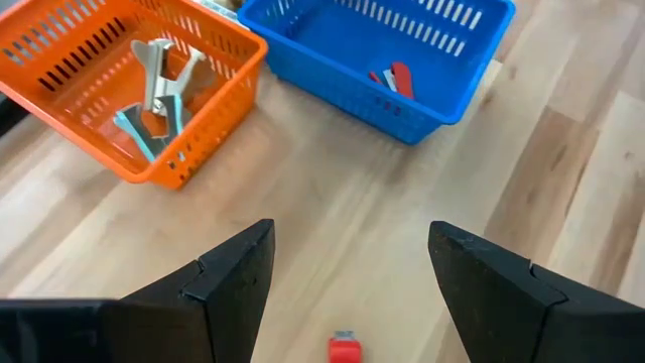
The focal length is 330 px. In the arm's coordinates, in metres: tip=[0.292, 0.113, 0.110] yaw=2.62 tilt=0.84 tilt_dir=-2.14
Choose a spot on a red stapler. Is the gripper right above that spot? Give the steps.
Red stapler: pixel (392, 78)
Going straight down, the gripper lands at: (333, 295)
Error right in the picture ~ 0.045 m
Error up in the picture ~ 0.153 m
Picture right, in the arm's axes = (cos(yaw), sin(yaw)) = (cos(2.62), sin(2.62)) = (-0.867, 0.498)
Picture up, in the arm's axes = (-sin(yaw), cos(yaw)) = (-0.498, -0.867)
Move = error right * picture right + error up * picture up = 0.045 * (-0.867, 0.498) + 0.153 * (-0.498, -0.867) = (-0.115, -0.110) m
Goal = tip + move = (0.292, 0.113) + (-0.115, -0.110) = (0.177, 0.003) m
Length of the move = sqrt((-0.115)**2 + (-0.110)**2) = 0.159 m
Lined up (within 0.02 m)? 0.159 >= 0.02, so no
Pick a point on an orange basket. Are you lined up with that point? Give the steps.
Orange basket: pixel (120, 91)
Going straight down, the gripper lands at: (333, 295)
Error right in the picture ~ -0.165 m
Error up in the picture ~ 0.149 m
Picture right, in the arm's axes = (cos(yaw), sin(yaw)) = (cos(2.62), sin(2.62)) = (-0.867, 0.498)
Picture up, in the arm's axes = (-sin(yaw), cos(yaw)) = (-0.498, -0.867)
Move = error right * picture right + error up * picture up = -0.165 * (-0.867, 0.498) + 0.149 * (-0.498, -0.867) = (0.069, -0.211) m
Goal = tip + move = (0.292, 0.113) + (0.069, -0.211) = (0.361, -0.098) m
Length of the move = sqrt(0.069**2 + (-0.211)**2) = 0.222 m
Lined up (within 0.02 m)? 0.222 >= 0.02, so no
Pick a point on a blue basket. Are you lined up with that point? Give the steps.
Blue basket: pixel (404, 50)
Going straight down, the gripper lands at: (333, 295)
Error right in the picture ~ 0.062 m
Error up in the picture ~ 0.194 m
Picture right, in the arm's axes = (cos(yaw), sin(yaw)) = (cos(2.62), sin(2.62)) = (-0.867, 0.498)
Picture up, in the arm's axes = (-sin(yaw), cos(yaw)) = (-0.498, -0.867)
Move = error right * picture right + error up * picture up = 0.062 * (-0.867, 0.498) + 0.194 * (-0.498, -0.867) = (-0.150, -0.137) m
Goal = tip + move = (0.292, 0.113) + (-0.150, -0.137) = (0.142, -0.024) m
Length of the move = sqrt((-0.150)**2 + (-0.137)**2) = 0.203 m
Lined up (within 0.02 m)? 0.203 >= 0.02, so no
